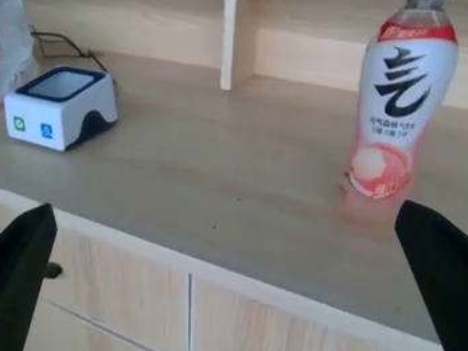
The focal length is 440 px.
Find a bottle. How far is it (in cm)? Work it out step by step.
Position in the image: (409, 58)
Edges: (361, 90), (439, 105)
Apparent size = sqrt((439 - 361)^2 + (105 - 90)^2) = 79 px
True size ≈ 5.8 cm
Distance from the camera = focal length * true size / apparent size = 440 * 5.8 / 79 = 32.3 cm
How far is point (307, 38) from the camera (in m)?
0.707
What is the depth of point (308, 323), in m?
0.342
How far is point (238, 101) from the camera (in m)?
0.681
